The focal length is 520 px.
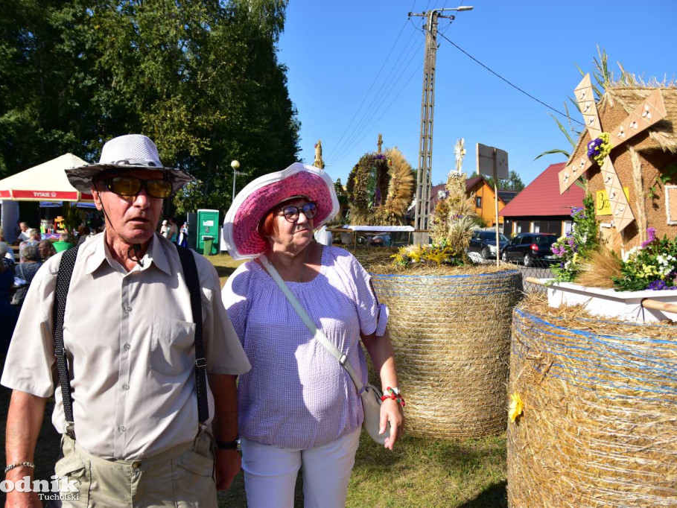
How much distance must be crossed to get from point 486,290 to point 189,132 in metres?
19.2

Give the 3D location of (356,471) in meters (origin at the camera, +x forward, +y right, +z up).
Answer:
(3.60, 0.12, -1.52)

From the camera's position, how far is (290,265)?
2240mm

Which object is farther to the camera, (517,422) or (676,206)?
(676,206)

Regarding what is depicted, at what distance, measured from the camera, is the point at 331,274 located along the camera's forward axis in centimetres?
220

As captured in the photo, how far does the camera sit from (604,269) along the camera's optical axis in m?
2.58

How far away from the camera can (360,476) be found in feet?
11.6

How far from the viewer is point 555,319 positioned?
7.49 feet

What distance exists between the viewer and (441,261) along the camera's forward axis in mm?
4193

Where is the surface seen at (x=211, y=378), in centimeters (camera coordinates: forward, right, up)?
(187, -46, -45)

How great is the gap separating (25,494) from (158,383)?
497 millimetres

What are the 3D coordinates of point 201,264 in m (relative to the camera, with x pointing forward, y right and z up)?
(1.82, -0.49, -0.04)

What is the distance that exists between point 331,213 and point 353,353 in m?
0.77

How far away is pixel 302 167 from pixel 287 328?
2.48 ft

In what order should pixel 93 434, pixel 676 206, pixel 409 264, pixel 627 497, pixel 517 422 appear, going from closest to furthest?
1. pixel 93 434
2. pixel 627 497
3. pixel 517 422
4. pixel 676 206
5. pixel 409 264

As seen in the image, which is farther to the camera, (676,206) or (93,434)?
(676,206)

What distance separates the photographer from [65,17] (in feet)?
70.3

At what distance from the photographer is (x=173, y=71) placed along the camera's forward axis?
20612mm

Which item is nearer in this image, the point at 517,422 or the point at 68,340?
the point at 68,340

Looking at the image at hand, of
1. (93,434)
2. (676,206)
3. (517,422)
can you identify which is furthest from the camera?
(676,206)

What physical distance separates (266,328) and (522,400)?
127 centimetres

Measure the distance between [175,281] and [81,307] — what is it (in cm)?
29

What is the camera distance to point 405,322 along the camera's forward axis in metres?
3.98
